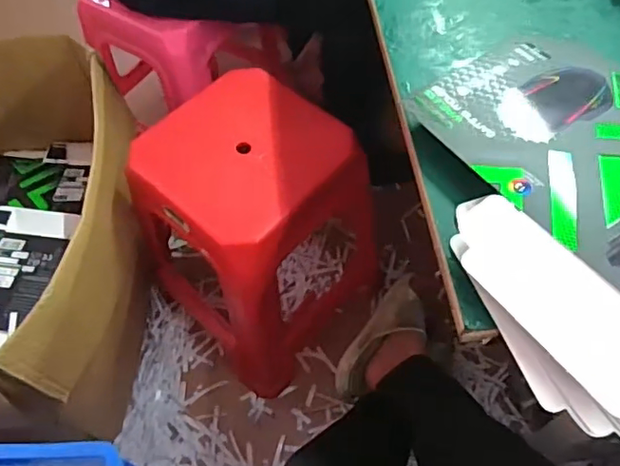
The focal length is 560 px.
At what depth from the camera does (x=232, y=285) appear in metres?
0.866

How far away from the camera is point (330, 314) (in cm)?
124.9

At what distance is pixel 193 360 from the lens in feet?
3.995

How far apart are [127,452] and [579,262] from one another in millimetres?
1007

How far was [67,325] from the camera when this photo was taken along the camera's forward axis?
0.829 meters

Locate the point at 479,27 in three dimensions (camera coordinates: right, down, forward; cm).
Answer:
(18.7, -22.7, 61.3)

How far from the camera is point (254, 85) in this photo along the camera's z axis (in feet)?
3.208

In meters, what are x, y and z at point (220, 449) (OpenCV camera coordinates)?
(-0.181, 0.437, 1.126)

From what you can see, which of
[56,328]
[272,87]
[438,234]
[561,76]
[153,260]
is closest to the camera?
[438,234]

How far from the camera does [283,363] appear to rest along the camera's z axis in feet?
3.710

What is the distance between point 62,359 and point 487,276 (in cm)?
67.3

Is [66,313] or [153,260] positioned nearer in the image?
[66,313]

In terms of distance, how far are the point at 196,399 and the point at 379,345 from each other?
0.412 metres

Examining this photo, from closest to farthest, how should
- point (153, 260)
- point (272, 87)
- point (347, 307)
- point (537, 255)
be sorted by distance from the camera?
point (537, 255) → point (272, 87) → point (153, 260) → point (347, 307)

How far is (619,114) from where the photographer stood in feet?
1.623

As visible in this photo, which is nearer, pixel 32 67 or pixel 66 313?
pixel 66 313

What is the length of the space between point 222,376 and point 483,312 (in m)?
0.859

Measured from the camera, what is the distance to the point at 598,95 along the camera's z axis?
50.9cm

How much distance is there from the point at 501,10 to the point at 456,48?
83mm

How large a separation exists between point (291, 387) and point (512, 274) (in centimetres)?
83.2

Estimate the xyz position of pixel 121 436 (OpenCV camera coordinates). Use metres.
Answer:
(-0.387, 0.415, 1.139)

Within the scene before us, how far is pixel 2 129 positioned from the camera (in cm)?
123.0

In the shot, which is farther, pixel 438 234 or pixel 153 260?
pixel 153 260
